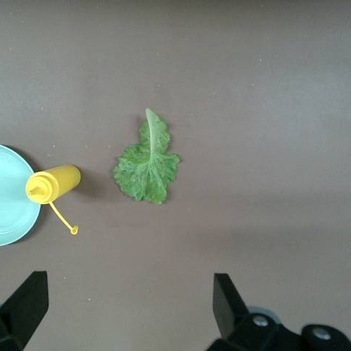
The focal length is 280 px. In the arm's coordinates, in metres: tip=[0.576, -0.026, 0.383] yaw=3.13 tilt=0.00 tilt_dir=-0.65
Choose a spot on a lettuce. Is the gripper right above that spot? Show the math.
Lettuce: at (149, 163)
Going straight down, the gripper lands at: (144, 185)
Offset right in the picture: about 0.011 m
Offset up in the picture: about 0.042 m
Picture right, in the arm's axes = (cos(yaw), sin(yaw)) = (cos(3.13), sin(3.13)) = (-1.000, 0.012)
Picture up, in the arm's axes = (-sin(yaw), cos(yaw)) = (-0.012, -1.000)
Move = offset right * picture right + offset up * picture up = 0.011 * (-1.000, 0.012) + 0.042 * (-0.012, -1.000) = (-0.012, -0.042) m
New position = tip + move = (0.576, -0.026) + (-0.012, -0.042) = (0.564, -0.068) m
Distance to move = sqrt((-0.012)^2 + (-0.042)^2) = 0.044 m
Lined up (within 0.02 m)? 0.044 >= 0.02, so no
